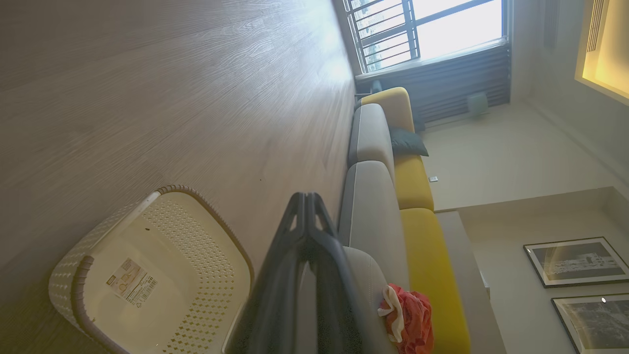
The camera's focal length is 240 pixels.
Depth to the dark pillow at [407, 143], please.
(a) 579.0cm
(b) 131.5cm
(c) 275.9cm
c
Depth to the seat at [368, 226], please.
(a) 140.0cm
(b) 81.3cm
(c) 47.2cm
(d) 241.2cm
a
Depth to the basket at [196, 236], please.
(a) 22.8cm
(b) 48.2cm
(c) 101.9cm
b
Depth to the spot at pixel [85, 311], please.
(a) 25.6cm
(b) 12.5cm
a
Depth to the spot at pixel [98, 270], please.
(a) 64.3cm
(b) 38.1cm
b
